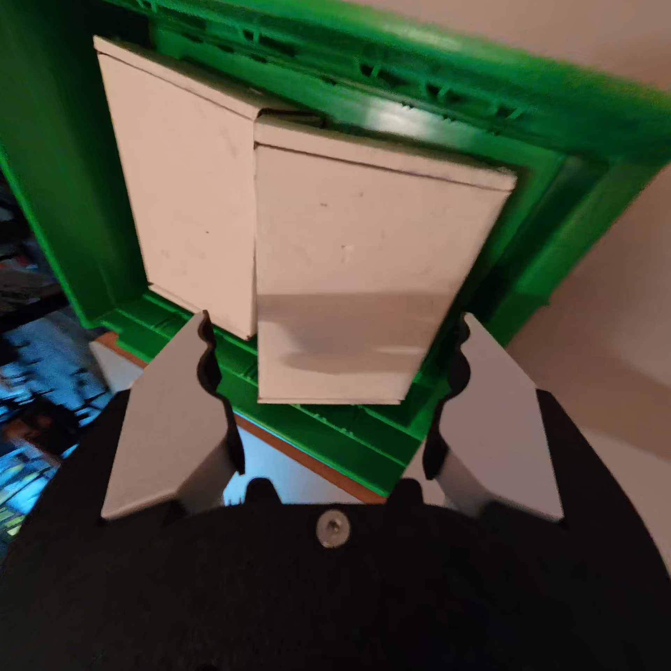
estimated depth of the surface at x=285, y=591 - 43 millimetres
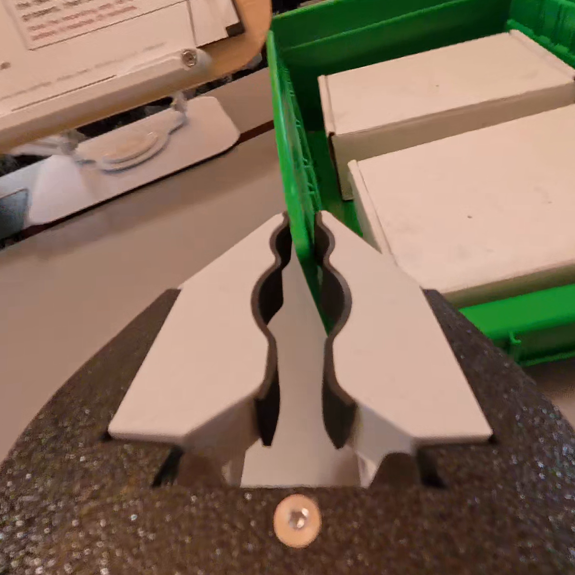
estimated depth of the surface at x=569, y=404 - 165 millimetres
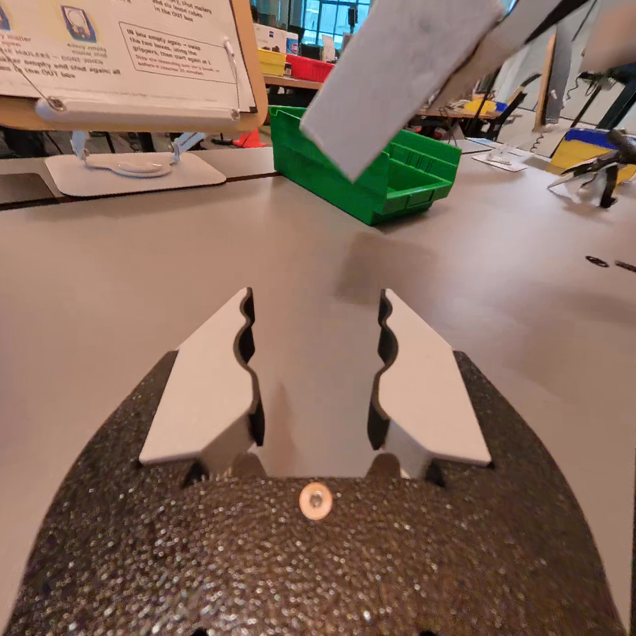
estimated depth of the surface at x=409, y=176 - 533 millimetres
